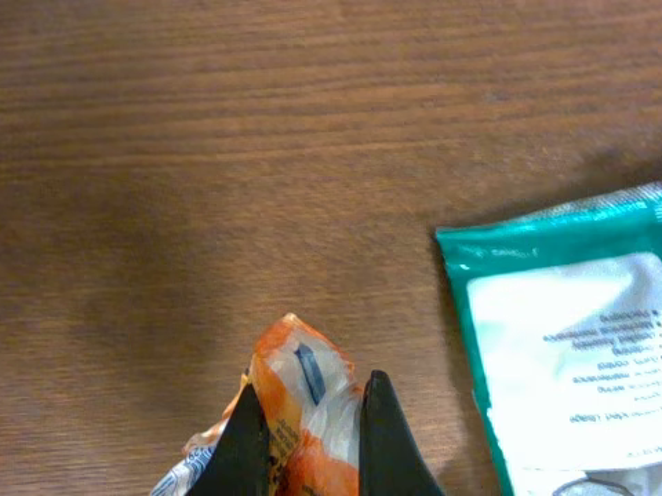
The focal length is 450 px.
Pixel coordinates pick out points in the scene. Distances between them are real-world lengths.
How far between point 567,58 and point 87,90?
186 mm

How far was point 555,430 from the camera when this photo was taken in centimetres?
14.5

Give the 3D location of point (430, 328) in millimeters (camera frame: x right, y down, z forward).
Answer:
(36, 30, 166)

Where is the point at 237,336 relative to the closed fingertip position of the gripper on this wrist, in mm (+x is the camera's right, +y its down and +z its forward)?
(-28, -1, 69)

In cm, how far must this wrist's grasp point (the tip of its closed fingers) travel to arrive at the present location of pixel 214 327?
7.9

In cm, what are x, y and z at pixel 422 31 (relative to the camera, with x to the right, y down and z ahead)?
(3.5, -8.4, 17.4)

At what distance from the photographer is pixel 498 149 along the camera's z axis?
0.172 meters

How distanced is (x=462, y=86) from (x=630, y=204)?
0.072m

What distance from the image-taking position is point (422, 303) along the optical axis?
0.547 ft

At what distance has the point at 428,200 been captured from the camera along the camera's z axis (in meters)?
0.170

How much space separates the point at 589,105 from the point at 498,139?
37mm

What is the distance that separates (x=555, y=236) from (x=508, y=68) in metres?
0.067

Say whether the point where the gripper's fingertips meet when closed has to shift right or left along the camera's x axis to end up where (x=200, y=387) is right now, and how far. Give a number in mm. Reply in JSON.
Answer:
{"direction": "left", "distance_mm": 42}

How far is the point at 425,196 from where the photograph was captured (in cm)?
17.0

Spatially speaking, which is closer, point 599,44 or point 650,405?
point 650,405

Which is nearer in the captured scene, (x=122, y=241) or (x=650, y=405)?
(x=650, y=405)

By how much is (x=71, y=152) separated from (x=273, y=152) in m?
0.079

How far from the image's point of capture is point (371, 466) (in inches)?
2.40

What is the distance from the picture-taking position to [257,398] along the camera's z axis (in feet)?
0.272

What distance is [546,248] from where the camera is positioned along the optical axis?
0.156m

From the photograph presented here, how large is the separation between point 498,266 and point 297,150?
84 millimetres

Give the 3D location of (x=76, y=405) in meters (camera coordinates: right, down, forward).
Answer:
(-0.095, 0.059, 0.161)

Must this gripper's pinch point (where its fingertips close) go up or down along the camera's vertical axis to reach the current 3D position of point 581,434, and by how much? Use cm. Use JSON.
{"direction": "down", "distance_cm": 2.4}

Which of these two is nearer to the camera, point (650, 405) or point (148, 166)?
point (650, 405)

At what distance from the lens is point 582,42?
6.89 inches
